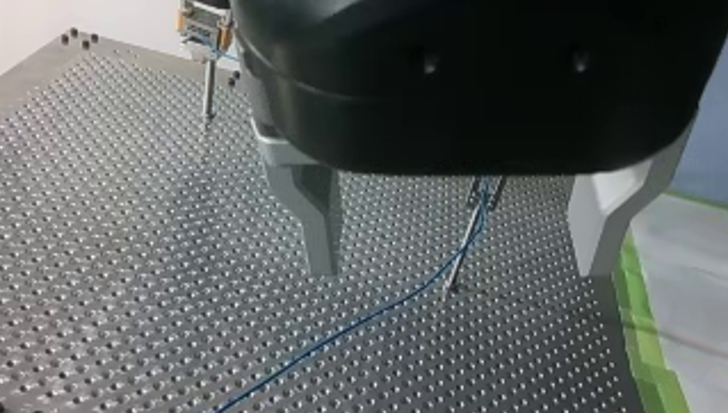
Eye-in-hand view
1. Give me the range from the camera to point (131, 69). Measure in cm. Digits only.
100.7
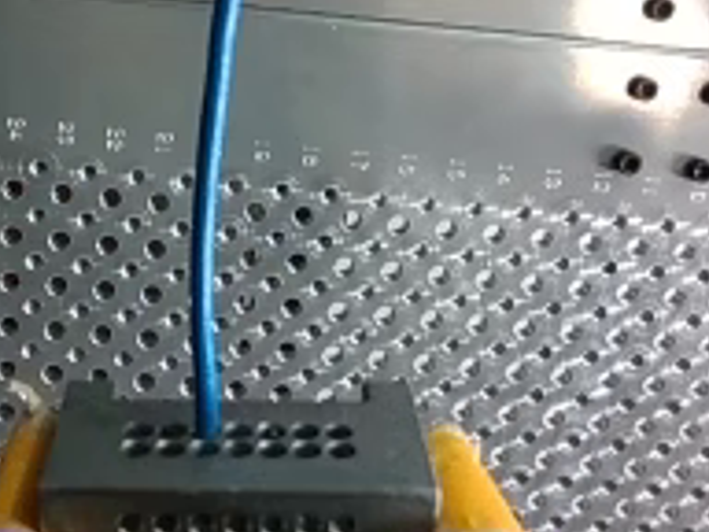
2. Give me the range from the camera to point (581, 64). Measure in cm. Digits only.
45.4
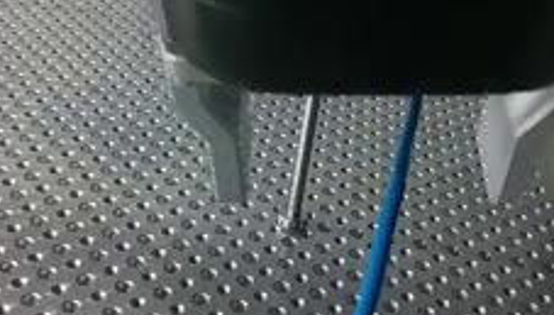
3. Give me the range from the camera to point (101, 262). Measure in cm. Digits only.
40.0
